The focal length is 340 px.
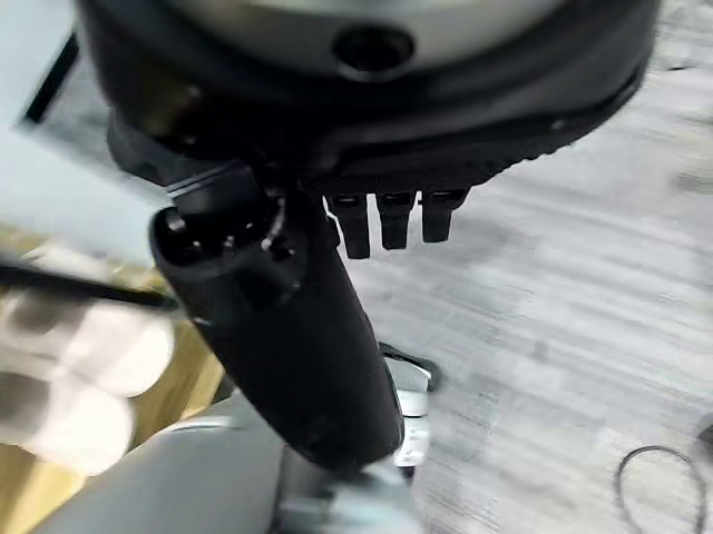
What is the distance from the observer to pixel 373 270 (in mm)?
657

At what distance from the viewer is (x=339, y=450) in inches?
3.27

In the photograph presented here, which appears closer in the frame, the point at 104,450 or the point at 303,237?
the point at 303,237

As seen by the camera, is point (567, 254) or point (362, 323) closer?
point (362, 323)

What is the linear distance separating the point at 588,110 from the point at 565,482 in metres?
0.670

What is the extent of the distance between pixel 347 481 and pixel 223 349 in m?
0.052

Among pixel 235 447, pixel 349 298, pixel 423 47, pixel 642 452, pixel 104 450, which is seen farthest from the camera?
pixel 642 452

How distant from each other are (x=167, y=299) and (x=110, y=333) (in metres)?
0.059

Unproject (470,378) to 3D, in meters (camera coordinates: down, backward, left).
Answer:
(0.179, -0.586, -0.204)

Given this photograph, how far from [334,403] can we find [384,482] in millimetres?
37

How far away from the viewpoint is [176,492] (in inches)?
3.80

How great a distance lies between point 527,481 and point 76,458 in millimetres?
618

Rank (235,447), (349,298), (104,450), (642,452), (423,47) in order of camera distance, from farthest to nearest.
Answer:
(642,452)
(104,450)
(235,447)
(349,298)
(423,47)

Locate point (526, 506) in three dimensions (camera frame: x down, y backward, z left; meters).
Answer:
(0.377, -0.547, -0.282)

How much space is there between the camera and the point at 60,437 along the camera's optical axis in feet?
1.089

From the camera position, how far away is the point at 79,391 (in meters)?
0.336

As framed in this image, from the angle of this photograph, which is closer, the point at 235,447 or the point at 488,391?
the point at 235,447

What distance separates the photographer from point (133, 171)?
0.061m

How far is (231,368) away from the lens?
68mm

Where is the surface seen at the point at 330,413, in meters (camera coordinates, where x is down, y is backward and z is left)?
(0.031, -0.077, 0.005)

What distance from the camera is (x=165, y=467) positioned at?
0.341ft

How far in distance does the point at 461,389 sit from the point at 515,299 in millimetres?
188

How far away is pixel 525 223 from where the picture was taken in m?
0.622
